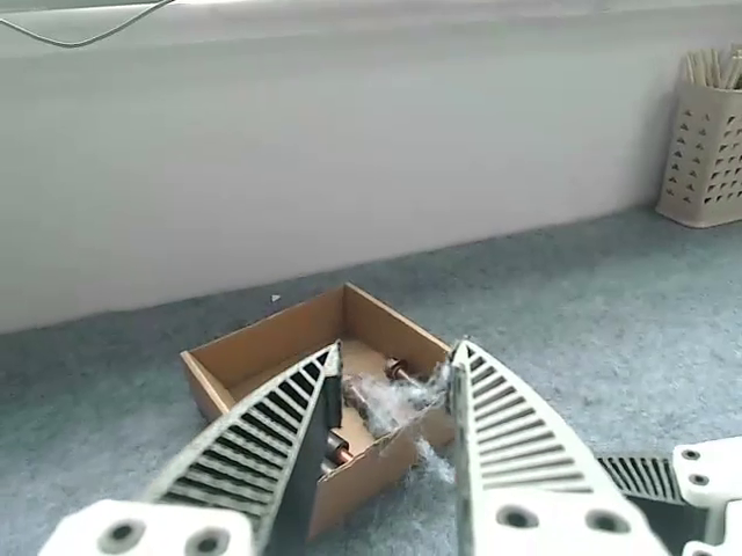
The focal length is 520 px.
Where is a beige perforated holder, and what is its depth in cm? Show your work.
Position in the image: (704, 152)
Edge pixels: (696, 228), (718, 89)
Apparent size = √((718 − 696)² + (228 − 89)²) = 141 px
True size ≈ 15.8 cm
Depth = focal length × true size / apparent size = 520 × 15.8 / 141 = 58.3 cm
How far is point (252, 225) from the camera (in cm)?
52.6
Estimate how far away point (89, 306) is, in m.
0.515
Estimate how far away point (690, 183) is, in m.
0.618
